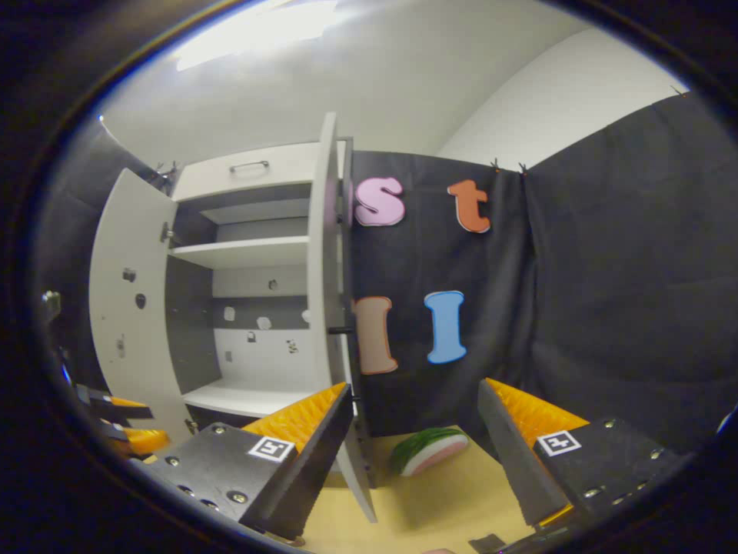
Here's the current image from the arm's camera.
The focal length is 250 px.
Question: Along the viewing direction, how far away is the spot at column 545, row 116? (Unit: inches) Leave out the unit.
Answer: 33.7

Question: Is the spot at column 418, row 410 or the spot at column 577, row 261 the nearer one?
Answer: spot at column 577, row 261

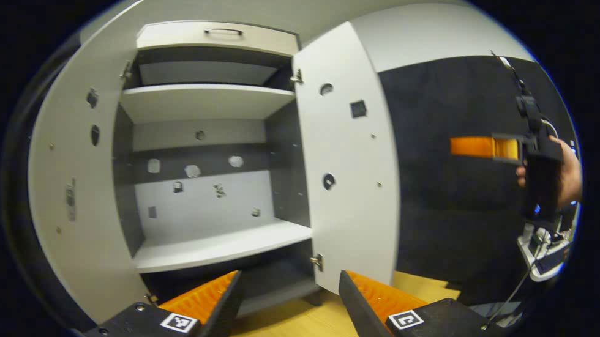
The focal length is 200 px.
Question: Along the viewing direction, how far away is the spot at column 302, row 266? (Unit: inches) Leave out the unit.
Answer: 22.4

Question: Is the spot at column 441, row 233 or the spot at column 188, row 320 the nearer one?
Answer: spot at column 188, row 320

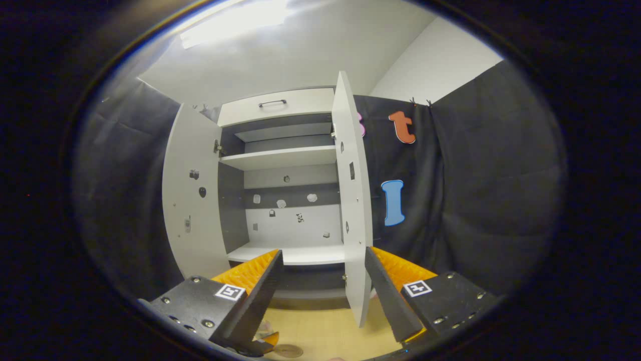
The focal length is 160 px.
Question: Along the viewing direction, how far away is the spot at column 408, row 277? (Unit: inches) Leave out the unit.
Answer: 3.3

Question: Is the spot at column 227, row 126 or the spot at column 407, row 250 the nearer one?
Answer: spot at column 227, row 126

